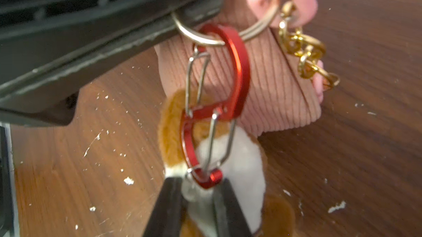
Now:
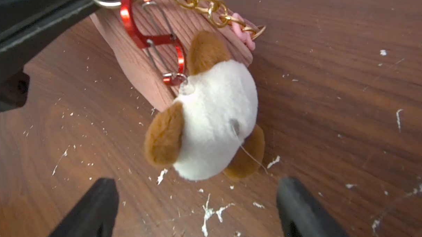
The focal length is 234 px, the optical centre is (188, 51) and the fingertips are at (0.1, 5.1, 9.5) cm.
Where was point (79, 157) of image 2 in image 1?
[112, 145]
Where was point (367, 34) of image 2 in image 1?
out of view
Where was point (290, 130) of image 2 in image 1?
[361, 173]
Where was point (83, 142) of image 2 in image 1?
[117, 129]
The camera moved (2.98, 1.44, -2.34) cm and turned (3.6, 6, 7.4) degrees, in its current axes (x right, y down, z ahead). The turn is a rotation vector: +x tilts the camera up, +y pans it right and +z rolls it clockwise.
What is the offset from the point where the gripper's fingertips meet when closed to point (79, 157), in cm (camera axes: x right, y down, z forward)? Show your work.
Same point in image 1: (112, 145)
Lens distortion: small
Corrected for the turn = (112, 145) rotated by (-3.6, -6, -7.4) degrees = (96, 178)
Disparity in y = 178 − 157 = 21 px
Pixels from centre = 178 − 51 = 127 px
Depth = (focal length × move down − pixels from centre × move ahead) ÷ disparity = (234 × 1.44 − 127 × (-2.34)) ÷ 21 = (336.96 − (-297.18)) ÷ 21 = 634.14 ÷ 21 = 30.2 cm
Right of the camera ≈ -14.1 cm
Down from the camera ≈ 12.9 cm
Offset = (right, down, depth) − fingertips = (-14.1, 12.9, 30.2) − (0.1, 5.1, 9.5) = (-14.2, 7.8, 20.7) cm
Is that point where the fingertips would close? no
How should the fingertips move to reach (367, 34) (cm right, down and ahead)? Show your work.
Same point in image 1: out of view, so can't triangulate
Depth by eye ≈ 20.5 cm
Right of the camera = (x − centre x) × depth ÷ focal length = (367 − 188) × 20.5 ÷ 234 = 15.7 cm
Down from the camera = (y − centre y) × depth ÷ focal length = (34 − 51) × 20.5 ÷ 234 = -1.5 cm
Offset = (right, down, depth) − fingertips = (15.7, -1.5, 20.5) − (0.1, 5.1, 9.5) = (15.6, -6.6, 11.0) cm
Is that point where the fingertips would close? no
